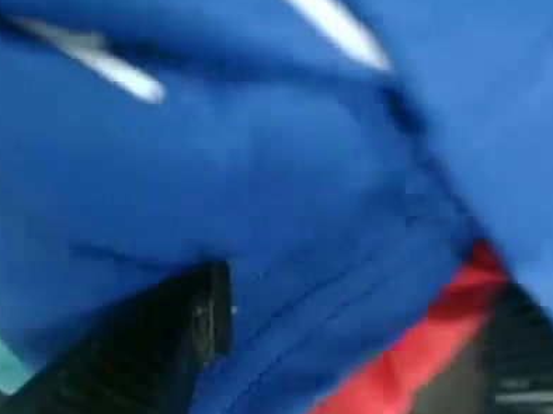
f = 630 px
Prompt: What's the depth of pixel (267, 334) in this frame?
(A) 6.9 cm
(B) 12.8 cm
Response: B

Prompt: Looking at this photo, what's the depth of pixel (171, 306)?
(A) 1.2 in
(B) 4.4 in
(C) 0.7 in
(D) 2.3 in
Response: B

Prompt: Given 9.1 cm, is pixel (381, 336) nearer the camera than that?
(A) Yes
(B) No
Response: B

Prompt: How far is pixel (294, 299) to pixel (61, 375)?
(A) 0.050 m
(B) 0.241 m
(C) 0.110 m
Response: A

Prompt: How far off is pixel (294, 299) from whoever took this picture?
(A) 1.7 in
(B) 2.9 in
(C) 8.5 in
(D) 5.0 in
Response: D

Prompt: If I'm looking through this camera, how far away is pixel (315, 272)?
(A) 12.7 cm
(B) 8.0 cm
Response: A

